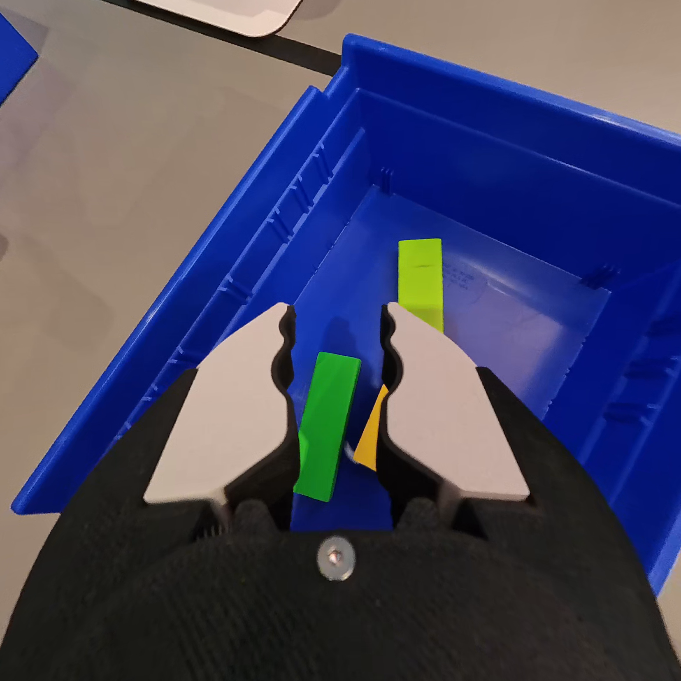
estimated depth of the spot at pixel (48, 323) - 28.9 centimetres.
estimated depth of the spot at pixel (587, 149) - 14.7 centimetres.
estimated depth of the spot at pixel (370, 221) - 25.2 centimetres.
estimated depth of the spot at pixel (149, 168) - 30.3 centimetres.
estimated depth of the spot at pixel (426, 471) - 6.8 centimetres.
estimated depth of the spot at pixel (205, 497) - 6.4 centimetres.
